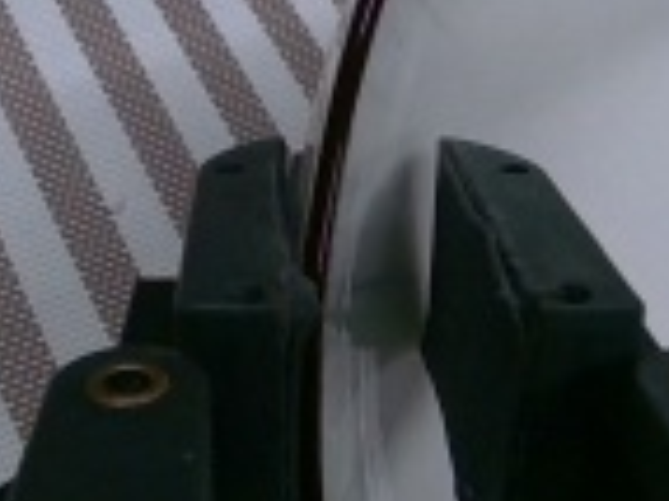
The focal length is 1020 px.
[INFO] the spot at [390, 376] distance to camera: 10.3 cm.
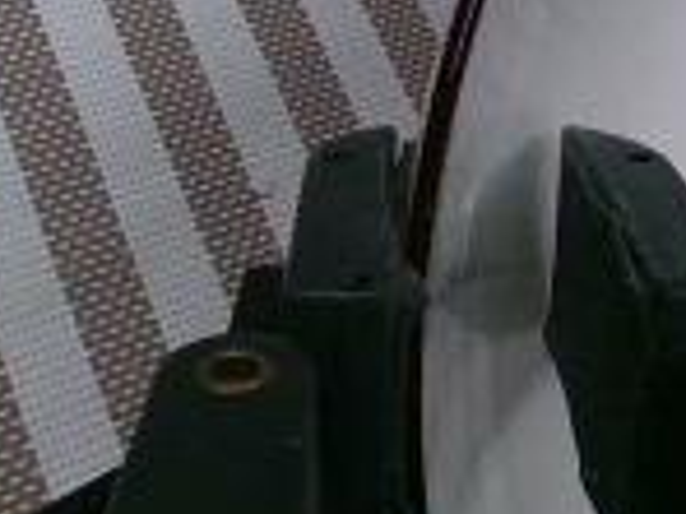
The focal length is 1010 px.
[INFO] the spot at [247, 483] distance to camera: 6.3 cm.
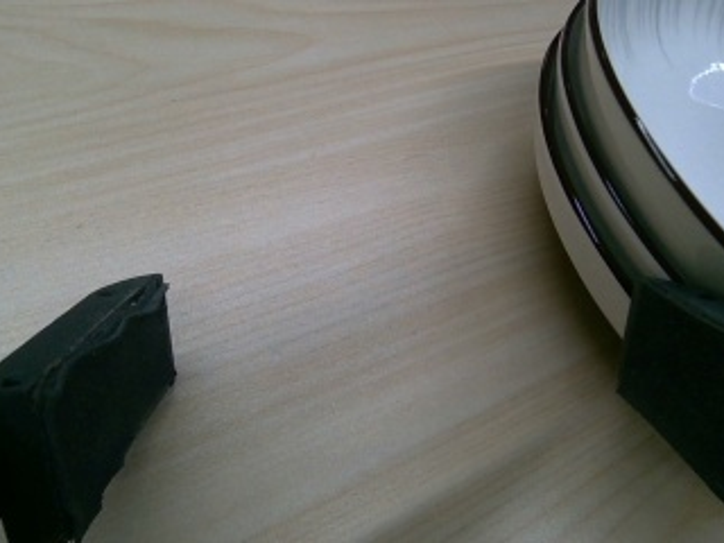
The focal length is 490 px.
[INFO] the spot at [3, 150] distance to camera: 11.8 cm.
